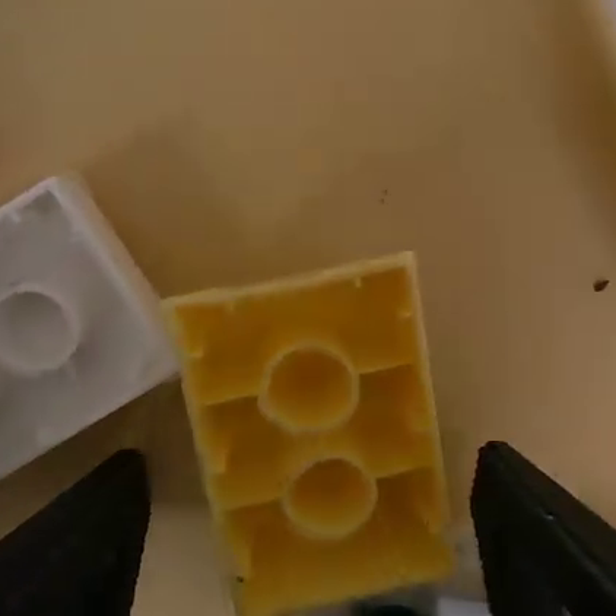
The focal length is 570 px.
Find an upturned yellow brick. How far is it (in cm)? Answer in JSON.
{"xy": [316, 426], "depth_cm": 8.0}
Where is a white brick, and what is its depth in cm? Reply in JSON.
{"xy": [8, 339], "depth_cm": 8.1}
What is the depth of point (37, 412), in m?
0.083
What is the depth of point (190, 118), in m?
0.088
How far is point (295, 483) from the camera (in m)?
0.081
